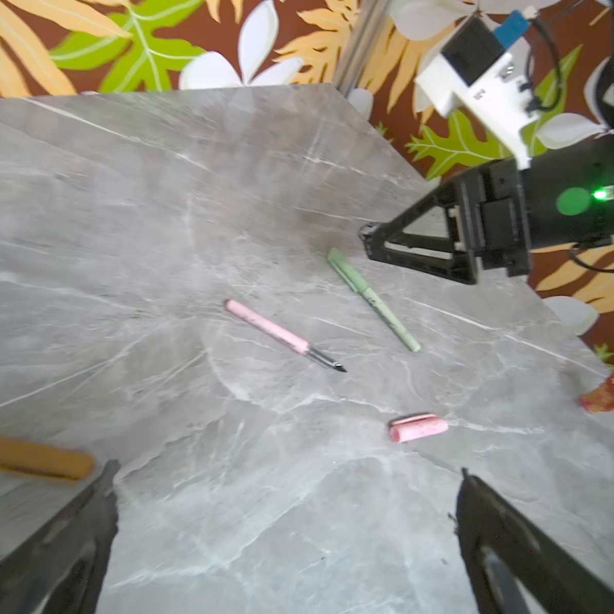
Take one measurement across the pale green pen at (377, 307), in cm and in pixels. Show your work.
Physical size ≈ 13.7 cm
Edge pixels: (329, 251), (415, 351)
Apparent size = √((415 − 329)² + (351 − 251)²) = 132 px
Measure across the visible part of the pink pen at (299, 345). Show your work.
Physical size ≈ 12.5 cm
Edge pixels: (225, 303), (345, 371)
Apparent size = √((345 − 225)² + (371 − 303)²) = 138 px
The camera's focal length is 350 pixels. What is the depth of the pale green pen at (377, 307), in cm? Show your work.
Distance = focal length × physical size ÷ apparent size = 350 × 13.7 ÷ 132 = 36.3 cm
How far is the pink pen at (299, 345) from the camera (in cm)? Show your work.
Distance = focal length × physical size ÷ apparent size = 350 × 12.5 ÷ 138 = 31.7 cm
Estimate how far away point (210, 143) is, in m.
0.433
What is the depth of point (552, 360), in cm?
43.7
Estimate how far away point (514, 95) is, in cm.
21.9
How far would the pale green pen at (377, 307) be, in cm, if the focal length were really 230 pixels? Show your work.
Distance = focal length × physical size ÷ apparent size = 230 × 13.7 ÷ 132 = 23.9 cm
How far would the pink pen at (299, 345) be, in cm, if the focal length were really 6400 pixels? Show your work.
Distance = focal length × physical size ÷ apparent size = 6400 × 12.5 ÷ 138 = 579.7 cm
